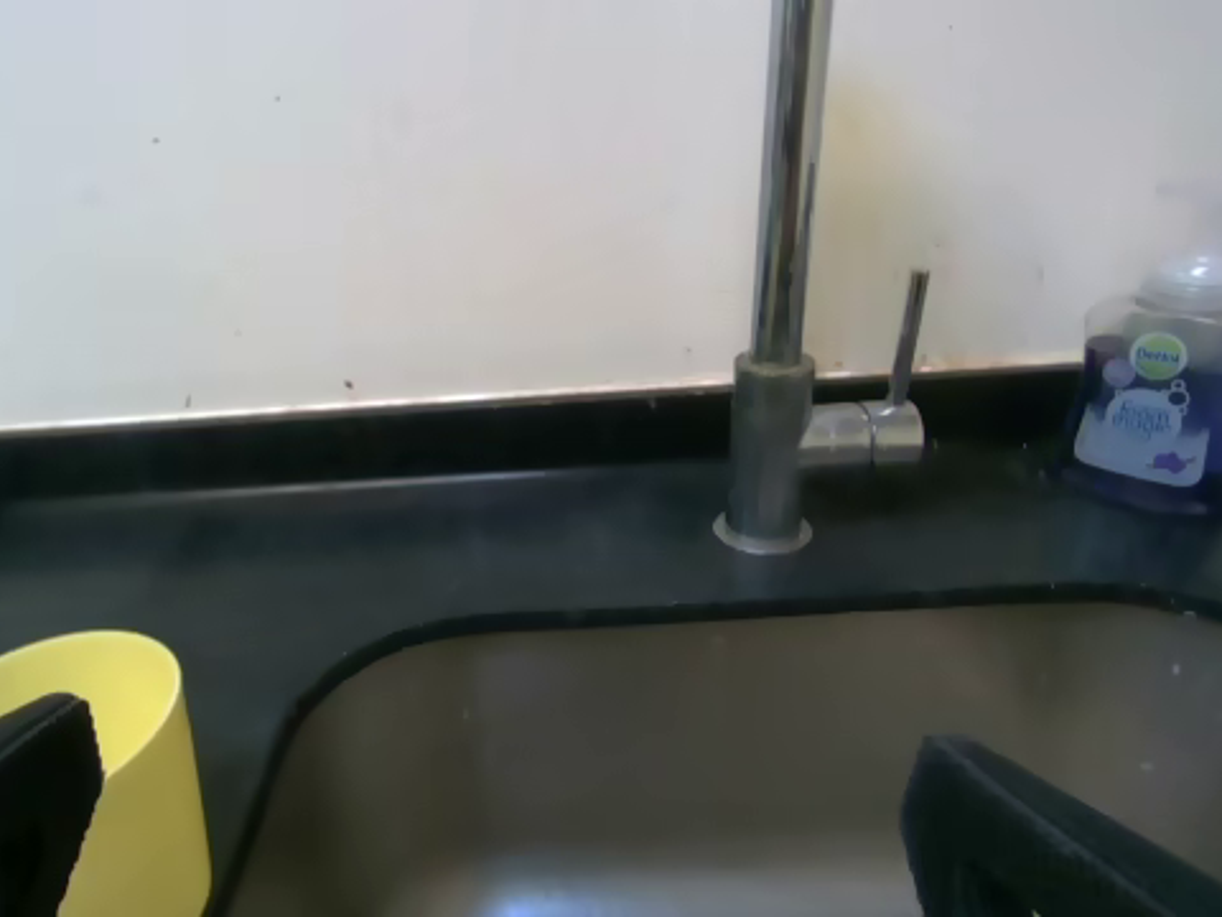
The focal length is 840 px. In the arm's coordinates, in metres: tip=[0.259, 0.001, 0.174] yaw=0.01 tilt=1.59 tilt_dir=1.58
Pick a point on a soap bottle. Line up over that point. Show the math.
Soap bottle: pixel (1182, 406)
Spot straight below the gripper: below the image
Error right in the image ≈ 0.309 m
Error up in the image ≈ 0.303 m
Image right, in the arm's axes = (cos(yaw), sin(yaw)) = (cos(0.01), sin(0.01)) = (1.000, 0.010)
Image up, in the arm's axes = (-sin(yaw), cos(yaw)) = (-0.010, 1.000)
Move = error right × image right + error up × image up = 0.309 × (1.000, 0.010) + 0.303 × (-0.010, 1.000) = (0.306, 0.306) m
New position = tip + move = (0.259, 0.001) + (0.306, 0.306) = (0.565, 0.307) m
Length of the move = √(0.306² + 0.306²) = 0.433 m
Lined up to begin with (within 0.02 m)? 0.433 ≥ 0.02, so no
